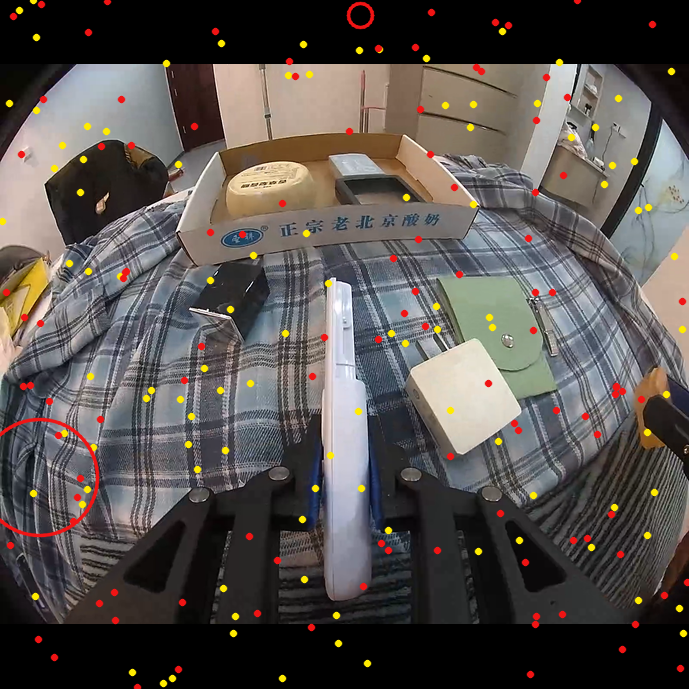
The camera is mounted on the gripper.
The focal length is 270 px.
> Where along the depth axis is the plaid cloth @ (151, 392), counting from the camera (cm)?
Close to 13.3 centimetres.
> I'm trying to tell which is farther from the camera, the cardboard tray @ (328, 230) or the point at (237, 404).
The cardboard tray @ (328, 230) is farther.
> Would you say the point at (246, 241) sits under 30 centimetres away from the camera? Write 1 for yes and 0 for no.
1
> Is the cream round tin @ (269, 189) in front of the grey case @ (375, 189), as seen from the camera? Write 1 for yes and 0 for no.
1
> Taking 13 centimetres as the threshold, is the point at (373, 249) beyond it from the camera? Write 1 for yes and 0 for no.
1
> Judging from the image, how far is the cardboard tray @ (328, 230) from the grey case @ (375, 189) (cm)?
About 9.7 centimetres.
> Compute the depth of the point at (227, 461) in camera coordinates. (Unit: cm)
Close to 11.6 centimetres.
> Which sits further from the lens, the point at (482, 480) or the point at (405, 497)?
Farther: the point at (482, 480)
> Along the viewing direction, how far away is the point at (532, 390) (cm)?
The camera is 13.6 centimetres from the point at (532, 390).
